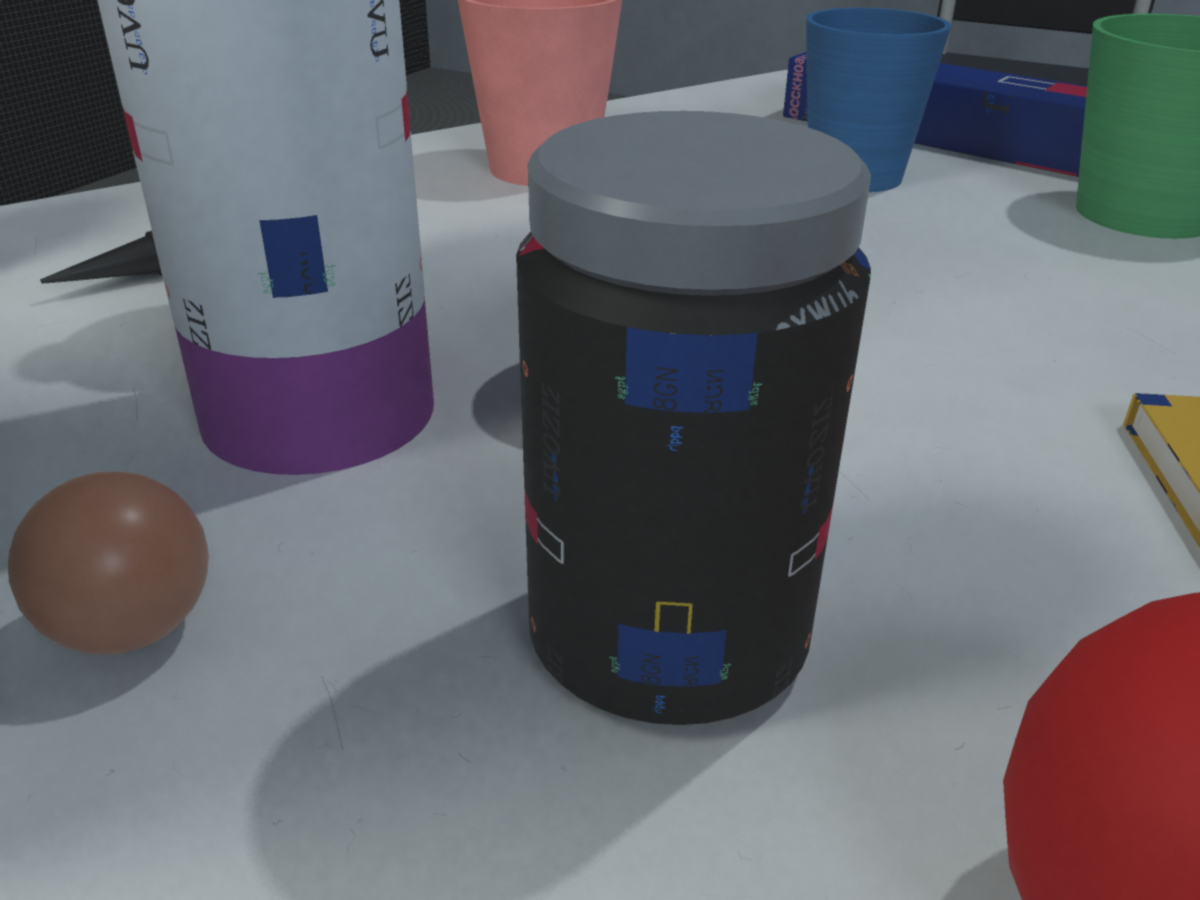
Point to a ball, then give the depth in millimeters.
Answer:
(108, 562), 225 millimeters

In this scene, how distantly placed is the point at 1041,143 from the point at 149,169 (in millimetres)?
471

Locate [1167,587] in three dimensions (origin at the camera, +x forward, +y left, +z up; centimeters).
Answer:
(27.4, -15.0, -3.6)

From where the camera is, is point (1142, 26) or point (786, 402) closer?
point (786, 402)

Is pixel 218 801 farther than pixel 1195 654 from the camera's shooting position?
Yes

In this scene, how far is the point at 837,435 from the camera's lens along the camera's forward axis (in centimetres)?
20.4

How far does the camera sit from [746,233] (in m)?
0.167

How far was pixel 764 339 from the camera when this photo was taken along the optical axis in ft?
0.577

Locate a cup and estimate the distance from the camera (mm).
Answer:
[872,82], 499 mm

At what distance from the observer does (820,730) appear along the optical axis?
23.2 centimetres

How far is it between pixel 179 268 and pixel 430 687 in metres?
0.137

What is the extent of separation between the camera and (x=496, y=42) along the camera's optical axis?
1.622 feet

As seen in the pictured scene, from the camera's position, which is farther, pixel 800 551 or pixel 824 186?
pixel 800 551

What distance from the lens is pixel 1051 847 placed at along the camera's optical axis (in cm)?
15.7

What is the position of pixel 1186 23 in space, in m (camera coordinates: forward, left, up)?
(0.500, -0.283, 0.206)

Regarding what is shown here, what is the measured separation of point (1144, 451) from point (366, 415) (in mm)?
244

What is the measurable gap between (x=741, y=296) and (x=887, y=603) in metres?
0.124

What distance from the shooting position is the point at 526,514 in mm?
227

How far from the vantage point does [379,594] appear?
26.9 cm
